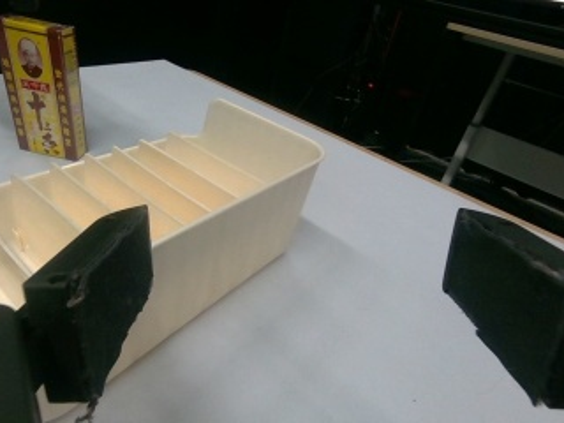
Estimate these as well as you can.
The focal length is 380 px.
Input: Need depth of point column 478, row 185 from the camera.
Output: Approximately 207.4 cm.
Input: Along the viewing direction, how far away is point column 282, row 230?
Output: The camera is 27.4 cm from point column 282, row 230.
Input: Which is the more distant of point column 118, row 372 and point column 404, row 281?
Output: It would be point column 404, row 281.
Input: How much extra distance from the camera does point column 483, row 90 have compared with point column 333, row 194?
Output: Looks like 148.1 cm.
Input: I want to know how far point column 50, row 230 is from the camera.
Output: I'd say 22.7 cm.
